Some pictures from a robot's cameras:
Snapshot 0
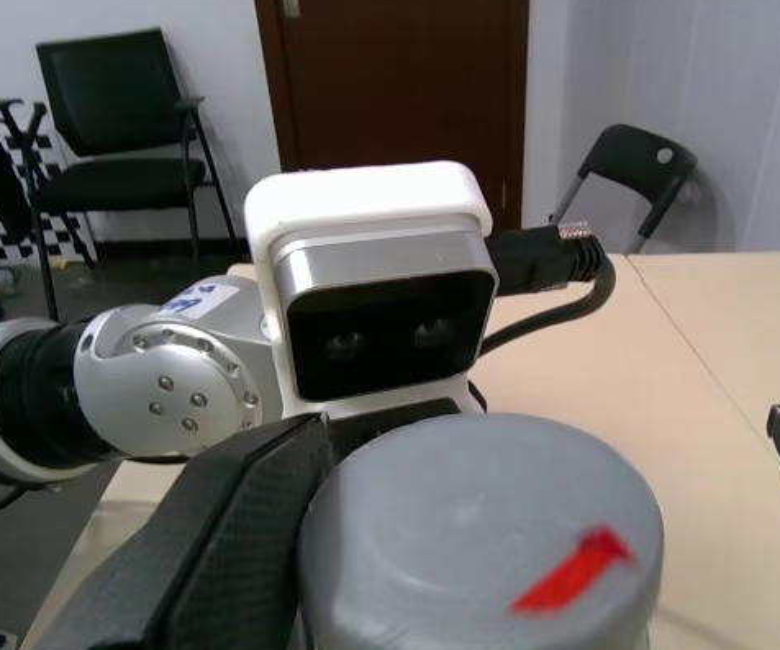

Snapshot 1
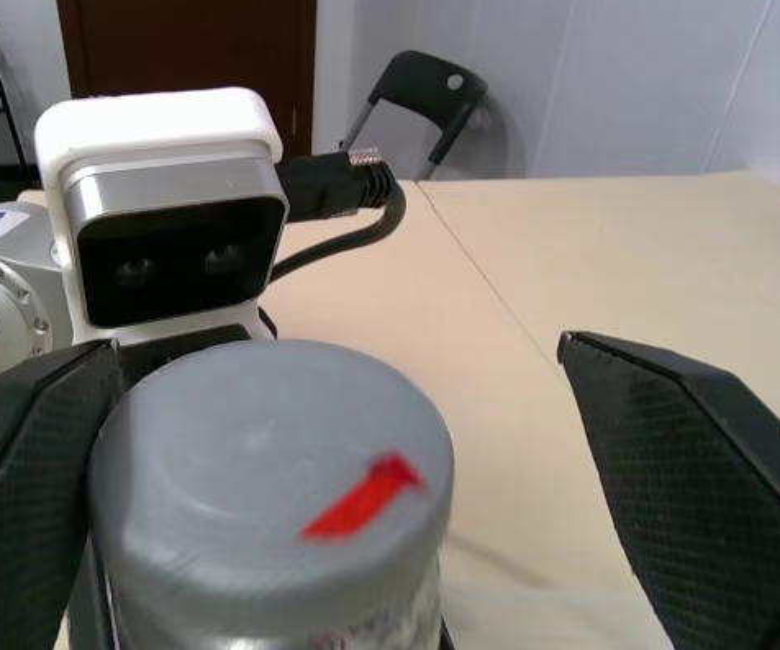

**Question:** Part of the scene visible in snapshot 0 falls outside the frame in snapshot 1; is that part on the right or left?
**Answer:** left

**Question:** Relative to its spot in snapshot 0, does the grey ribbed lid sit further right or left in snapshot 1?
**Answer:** left

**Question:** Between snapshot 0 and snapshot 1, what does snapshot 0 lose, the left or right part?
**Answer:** right

